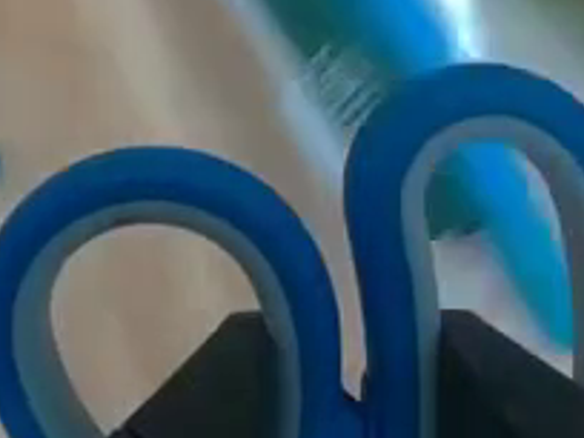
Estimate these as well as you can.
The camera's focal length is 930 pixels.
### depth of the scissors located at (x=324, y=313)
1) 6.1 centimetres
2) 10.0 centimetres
2) 10.0 centimetres

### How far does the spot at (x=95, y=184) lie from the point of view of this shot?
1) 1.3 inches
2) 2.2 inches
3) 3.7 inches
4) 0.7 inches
3) 3.7 inches

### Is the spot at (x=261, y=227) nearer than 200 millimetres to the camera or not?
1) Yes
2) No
1) Yes

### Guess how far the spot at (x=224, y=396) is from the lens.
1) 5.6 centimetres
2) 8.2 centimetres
2) 8.2 centimetres

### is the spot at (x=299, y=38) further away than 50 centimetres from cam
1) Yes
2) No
2) No

